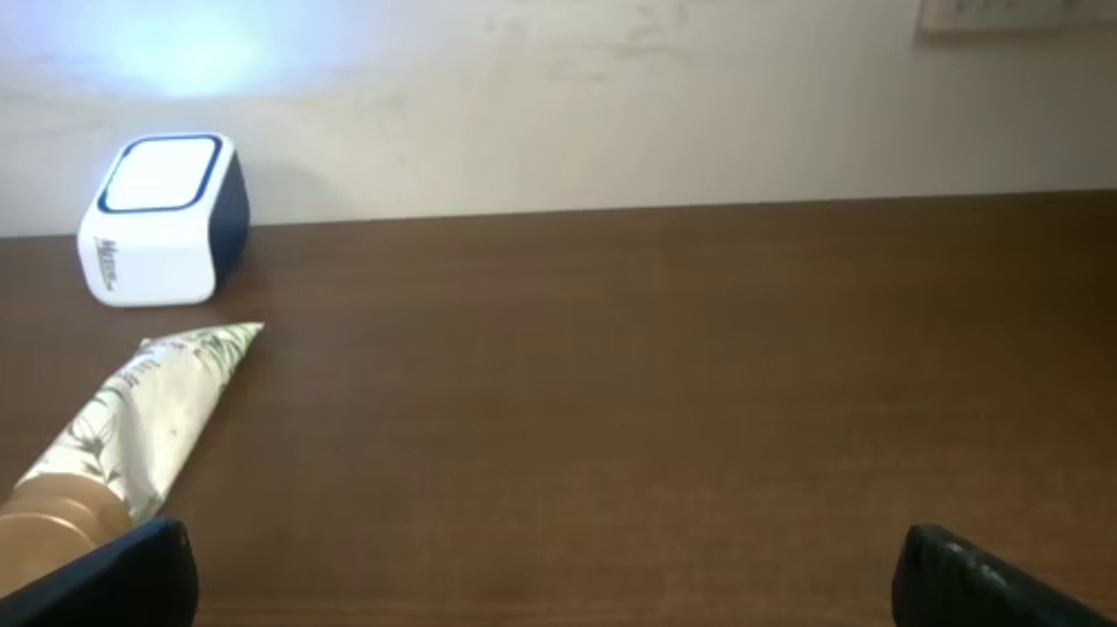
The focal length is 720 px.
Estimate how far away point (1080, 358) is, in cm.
42.4
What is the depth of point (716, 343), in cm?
44.7
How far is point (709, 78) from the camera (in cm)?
58.4
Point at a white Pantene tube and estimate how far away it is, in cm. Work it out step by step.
Location: (98, 482)
Edges: (76, 418), (164, 495)
Size in the image = sqrt((164 - 76)**2 + (495 - 418)**2) = 117 px
True size ~ 5.2 cm
Depth = focal length * true size / size in the image = 720 * 5.2 / 117 = 32.0 cm
